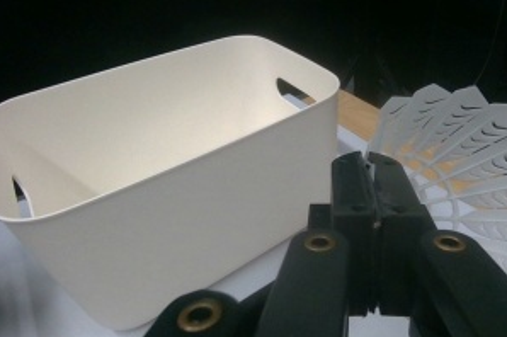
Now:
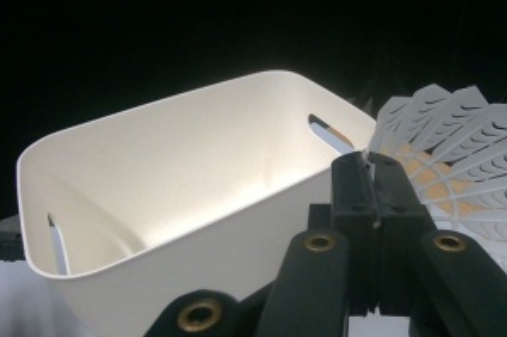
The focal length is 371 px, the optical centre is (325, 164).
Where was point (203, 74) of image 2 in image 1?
hidden
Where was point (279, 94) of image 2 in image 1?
[247, 59]
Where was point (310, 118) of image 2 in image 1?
[278, 82]
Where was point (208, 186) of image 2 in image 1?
[180, 153]
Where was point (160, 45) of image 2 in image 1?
[135, 26]
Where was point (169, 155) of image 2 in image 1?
[137, 122]
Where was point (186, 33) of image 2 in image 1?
[161, 13]
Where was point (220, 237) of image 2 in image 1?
[181, 184]
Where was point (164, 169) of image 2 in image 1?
[133, 136]
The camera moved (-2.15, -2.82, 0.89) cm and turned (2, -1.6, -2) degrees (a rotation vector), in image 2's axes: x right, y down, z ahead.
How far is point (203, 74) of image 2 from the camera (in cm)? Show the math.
Same point in image 1: hidden, so can't triangulate
Depth by eye ≈ 118.2 cm
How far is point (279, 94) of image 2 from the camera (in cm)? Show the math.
Same point in image 1: (247, 59)
Lens distortion: small
Without the rotation = (247, 59) rotated by (-2, 1.6, 2) degrees = (262, 71)
Disparity in y = 71 − 94 = -23 px
Pixels from centre = 71 − 164 = -93 px
Depth = (focal length × move down − pixels from centre × move ahead) / disparity = (371 × (-2.82) − (-93) × 0.89) / (-23) = (-1046.22 − (-82.77)) / (-23) = -963.45 / (-23) = 41.9 cm
